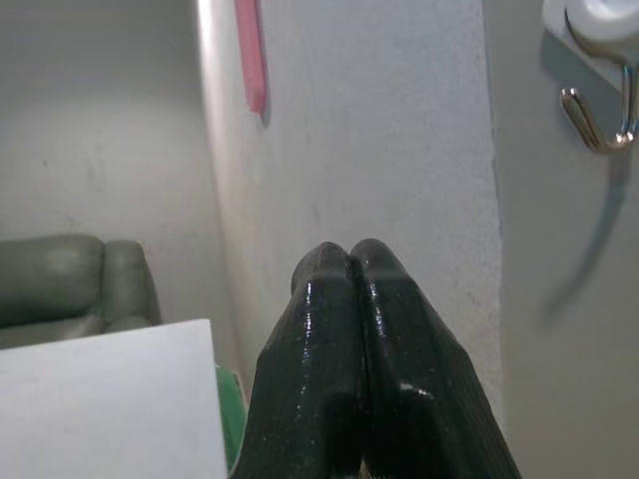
Which one's nearer, the spot at (422, 95) or the spot at (360, 357)? The spot at (360, 357)
Which one's nearer, the spot at (290, 115) or the spot at (488, 325)? The spot at (488, 325)
Which one's nearer, the spot at (524, 49) or the spot at (2, 462)? The spot at (524, 49)
What's the distance from my viewpoint to the spot at (305, 152)? Roughly is fine. 0.40 m
distance the spot at (488, 325) and the spot at (305, 152)
Roughly is fine. 0.28 m
Estimate the true distance between the spot at (524, 49) and the spot at (2, 462). Roughly is fine. 0.64 m
